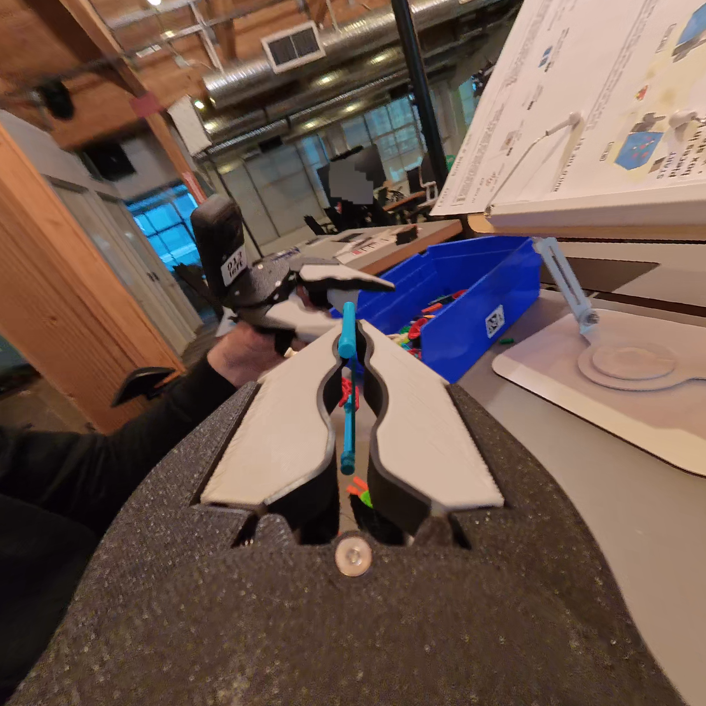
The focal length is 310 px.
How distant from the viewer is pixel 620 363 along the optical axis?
300mm

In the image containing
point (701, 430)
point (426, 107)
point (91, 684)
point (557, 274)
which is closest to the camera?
point (91, 684)

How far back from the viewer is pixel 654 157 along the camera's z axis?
20.2 centimetres

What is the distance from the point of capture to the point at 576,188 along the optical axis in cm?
24.8

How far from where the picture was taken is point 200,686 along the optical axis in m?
0.039

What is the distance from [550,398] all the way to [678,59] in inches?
10.19

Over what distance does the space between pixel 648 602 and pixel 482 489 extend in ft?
0.652

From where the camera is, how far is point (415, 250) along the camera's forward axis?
0.875 metres

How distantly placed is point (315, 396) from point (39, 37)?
5.135 m

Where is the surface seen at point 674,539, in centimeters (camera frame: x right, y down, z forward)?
(19.4, 11.2, 18.5)

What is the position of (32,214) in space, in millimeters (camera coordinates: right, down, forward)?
(-576, -250, 574)

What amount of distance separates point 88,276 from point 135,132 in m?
6.177

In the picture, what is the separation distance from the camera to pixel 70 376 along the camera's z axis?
653 mm

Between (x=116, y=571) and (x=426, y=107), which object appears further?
(x=426, y=107)

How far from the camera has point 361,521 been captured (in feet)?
0.886

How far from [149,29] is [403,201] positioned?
11.231 feet

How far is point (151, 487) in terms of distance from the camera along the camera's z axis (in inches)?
2.58

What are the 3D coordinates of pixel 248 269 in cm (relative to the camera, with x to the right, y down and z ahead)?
(-11.4, -9.1, 34.6)

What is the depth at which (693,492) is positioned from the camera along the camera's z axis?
201 mm

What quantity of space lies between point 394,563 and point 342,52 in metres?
5.727

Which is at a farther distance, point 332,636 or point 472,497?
point 472,497

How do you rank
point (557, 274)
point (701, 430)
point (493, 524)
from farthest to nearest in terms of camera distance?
point (557, 274) > point (701, 430) > point (493, 524)

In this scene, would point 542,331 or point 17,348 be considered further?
point 17,348
